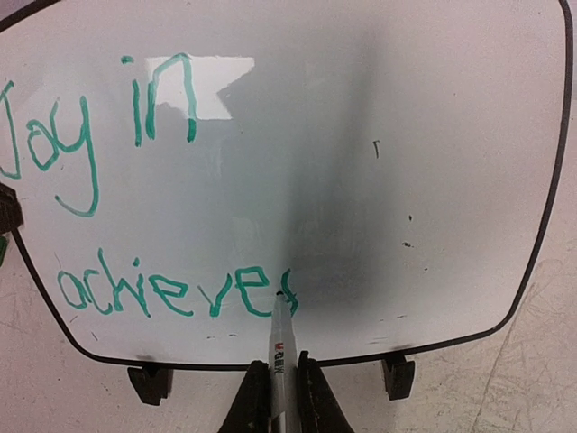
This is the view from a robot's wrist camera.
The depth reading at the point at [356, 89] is 4.2 inches.
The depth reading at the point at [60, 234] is 5.3 inches.
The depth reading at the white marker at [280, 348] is 3.9 inches.
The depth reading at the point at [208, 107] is 4.3 inches.
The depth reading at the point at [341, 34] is 3.8 inches.
